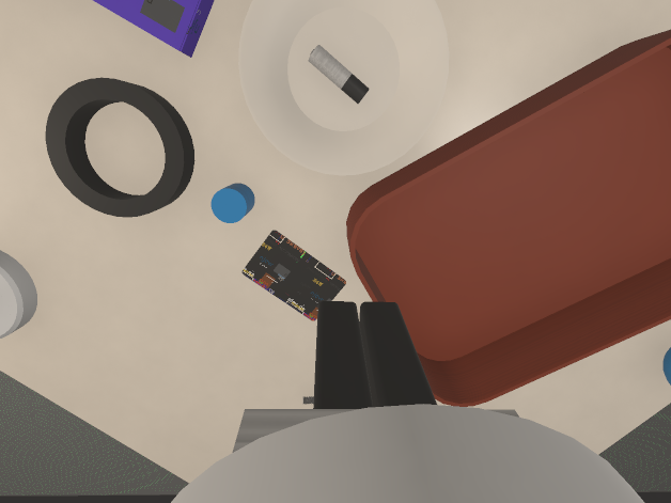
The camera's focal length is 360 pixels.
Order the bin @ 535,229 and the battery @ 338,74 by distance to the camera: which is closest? battery
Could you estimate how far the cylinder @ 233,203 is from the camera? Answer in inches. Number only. 11.4
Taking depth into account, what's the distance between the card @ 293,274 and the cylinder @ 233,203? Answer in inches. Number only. 3.6
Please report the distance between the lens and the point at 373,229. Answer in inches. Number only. 13.0
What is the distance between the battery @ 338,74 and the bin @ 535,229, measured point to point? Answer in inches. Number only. 8.7
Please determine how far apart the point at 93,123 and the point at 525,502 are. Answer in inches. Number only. 14.6
